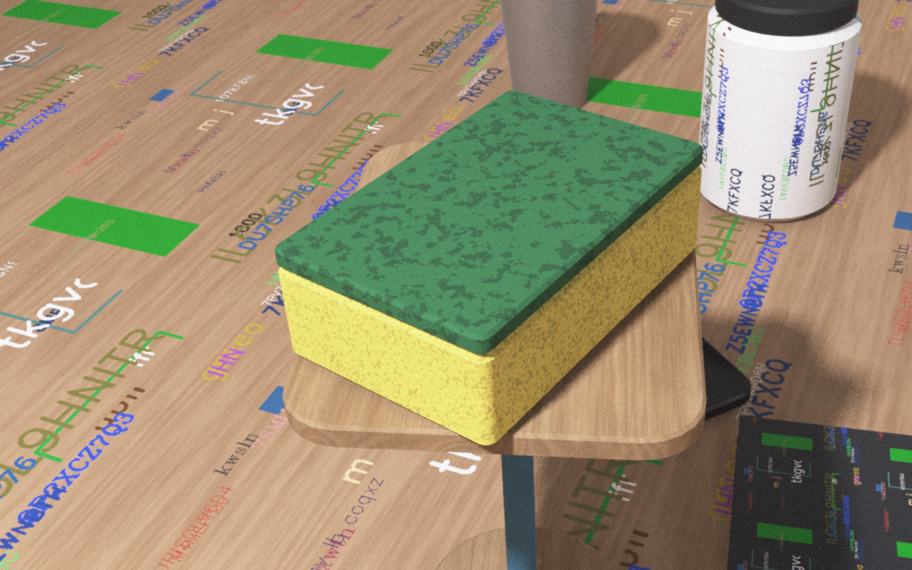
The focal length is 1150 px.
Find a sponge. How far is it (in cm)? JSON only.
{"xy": [491, 259], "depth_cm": 29.2}
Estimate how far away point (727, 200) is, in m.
0.660
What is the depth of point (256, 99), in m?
0.830
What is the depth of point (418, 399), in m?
0.294
